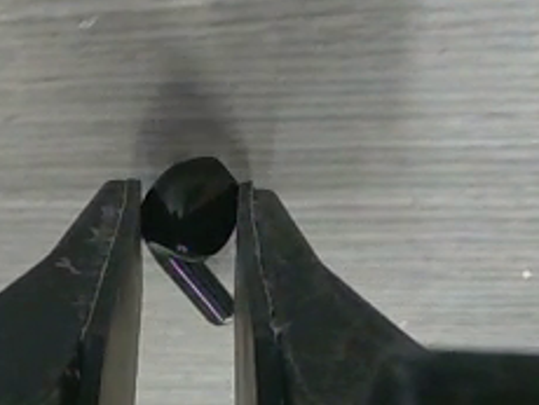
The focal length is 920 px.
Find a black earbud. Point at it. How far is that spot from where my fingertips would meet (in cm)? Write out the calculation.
Where the fingertips would meet: at (178, 204), depth ≈ 14.9 cm
Black earbud: at (193, 204), depth ≈ 14.7 cm
Ahead = object depth − fingertip depth = 14.7 − 14.9 = -0.2 cm
Right of the fingertips ≈ 0.2 cm
Down from the fingertips ≈ 0.0 cm
Total distance = √(ahead² + right² + down²) = √((-0.2)² + 0.2² + 0.0²) = 0.3 cm
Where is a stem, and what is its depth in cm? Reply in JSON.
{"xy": [198, 284], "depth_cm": 15.5}
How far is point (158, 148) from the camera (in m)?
0.154
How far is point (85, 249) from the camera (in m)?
0.111
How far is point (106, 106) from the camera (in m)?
0.151
